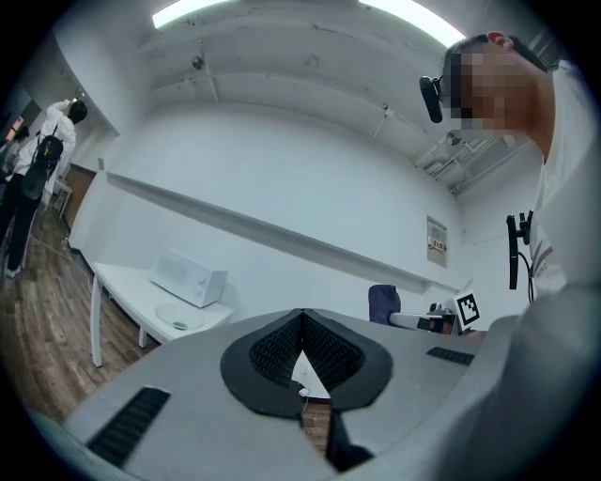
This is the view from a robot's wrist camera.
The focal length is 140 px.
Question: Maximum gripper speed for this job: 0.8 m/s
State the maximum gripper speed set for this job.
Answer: 0.8 m/s

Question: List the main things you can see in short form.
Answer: Black gripper fingers, white table, white microwave-like box, plate, two people, black-and-white marker, ceiling lights

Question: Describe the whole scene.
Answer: A wide fisheye view shows a white-walled room with a wood-look floor and bright ceiling lights, with black gripper fingers in the foreground. A white table on the left holds a white microwave-like box and a round plate. A person with a head-mounted device stands close by on the right, and another person in a white top with a black bag is at the far left.

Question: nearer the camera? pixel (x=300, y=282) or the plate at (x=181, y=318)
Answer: The plate at (x=181, y=318).

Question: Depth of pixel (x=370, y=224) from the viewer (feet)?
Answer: Roughly 4.0 ft.

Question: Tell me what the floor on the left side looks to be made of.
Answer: Wood or wood-look planks

